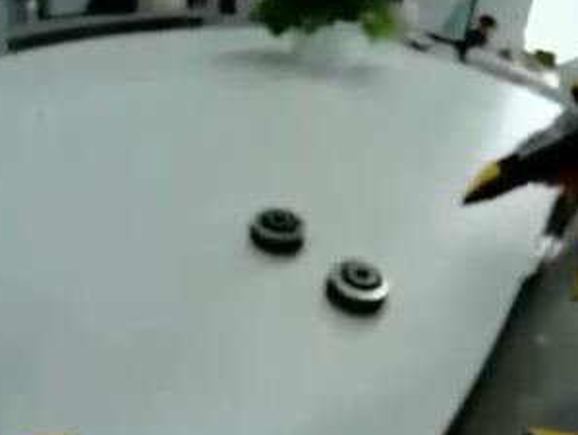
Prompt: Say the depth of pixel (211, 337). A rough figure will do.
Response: roughly 24 cm

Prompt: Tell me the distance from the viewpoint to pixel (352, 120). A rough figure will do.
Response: roughly 62 cm

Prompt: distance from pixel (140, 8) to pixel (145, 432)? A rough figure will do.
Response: roughly 258 cm

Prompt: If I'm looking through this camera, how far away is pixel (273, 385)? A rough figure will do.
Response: roughly 21 cm

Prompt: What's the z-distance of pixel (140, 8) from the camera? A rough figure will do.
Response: roughly 218 cm

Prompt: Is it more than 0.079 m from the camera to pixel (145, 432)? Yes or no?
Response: yes

